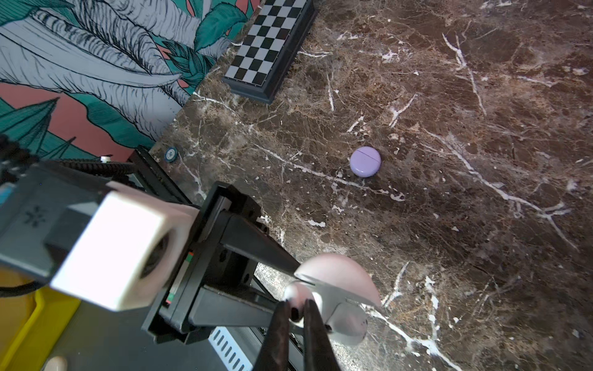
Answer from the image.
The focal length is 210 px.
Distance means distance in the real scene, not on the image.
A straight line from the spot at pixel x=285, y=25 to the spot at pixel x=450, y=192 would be 45.3 cm long.
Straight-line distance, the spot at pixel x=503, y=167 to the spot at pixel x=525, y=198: 4.6 cm.
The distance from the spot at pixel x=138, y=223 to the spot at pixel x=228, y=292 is 7.9 cm.
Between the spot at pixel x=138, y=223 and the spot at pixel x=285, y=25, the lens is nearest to the spot at pixel x=138, y=223.
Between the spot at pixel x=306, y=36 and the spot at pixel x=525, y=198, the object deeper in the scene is the spot at pixel x=306, y=36.
